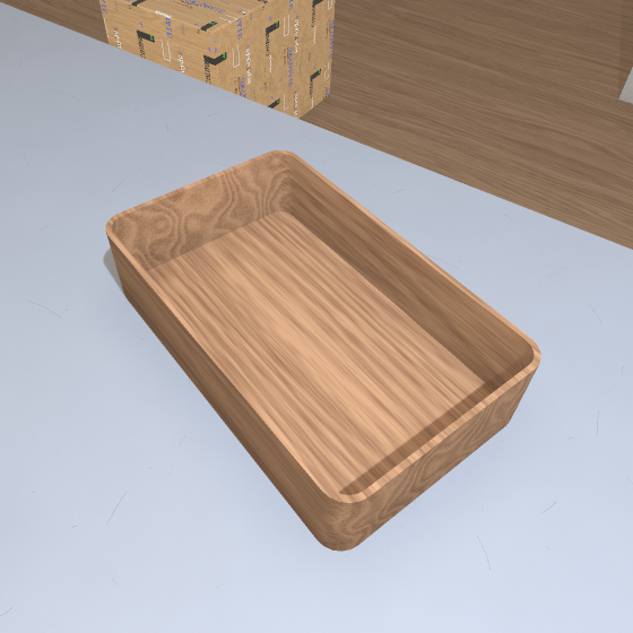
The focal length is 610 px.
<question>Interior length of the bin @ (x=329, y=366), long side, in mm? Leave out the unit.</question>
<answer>254</answer>
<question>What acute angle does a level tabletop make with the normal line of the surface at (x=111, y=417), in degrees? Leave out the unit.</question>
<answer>90</answer>
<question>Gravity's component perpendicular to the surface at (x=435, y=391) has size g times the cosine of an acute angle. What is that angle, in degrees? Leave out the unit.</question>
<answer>0</answer>
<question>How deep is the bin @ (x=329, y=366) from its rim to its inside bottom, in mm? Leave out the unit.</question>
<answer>58</answer>
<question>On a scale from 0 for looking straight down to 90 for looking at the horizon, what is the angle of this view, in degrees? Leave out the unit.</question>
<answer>41</answer>
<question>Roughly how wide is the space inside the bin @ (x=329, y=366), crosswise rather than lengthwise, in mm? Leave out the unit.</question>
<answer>151</answer>
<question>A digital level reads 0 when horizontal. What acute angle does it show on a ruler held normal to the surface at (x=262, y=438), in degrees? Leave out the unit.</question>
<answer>0</answer>
